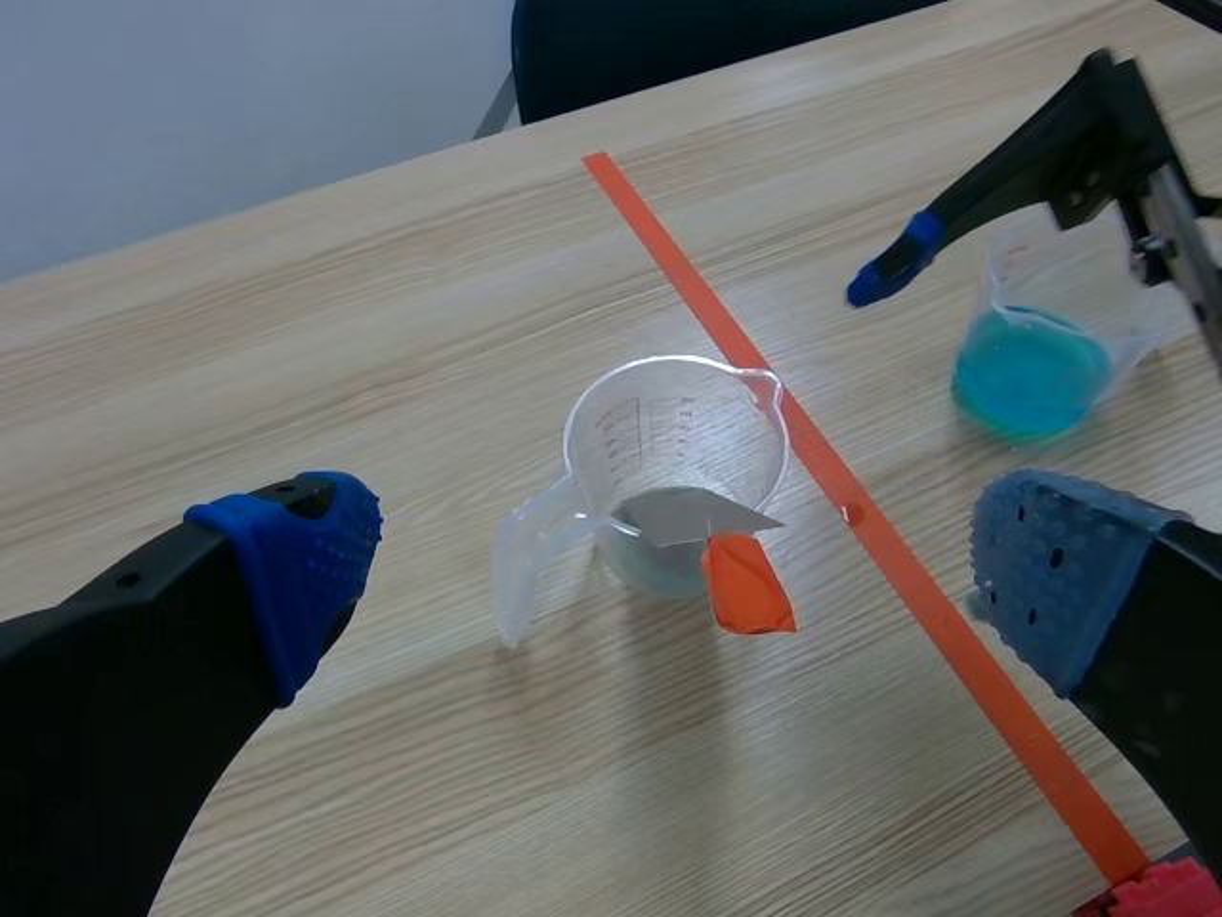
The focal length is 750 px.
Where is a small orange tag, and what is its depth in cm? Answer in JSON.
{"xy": [745, 587], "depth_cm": 20.8}
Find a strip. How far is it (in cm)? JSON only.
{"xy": [1117, 854], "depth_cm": 29.5}
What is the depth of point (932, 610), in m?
0.355
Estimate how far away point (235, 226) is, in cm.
54.2
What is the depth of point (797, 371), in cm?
44.1
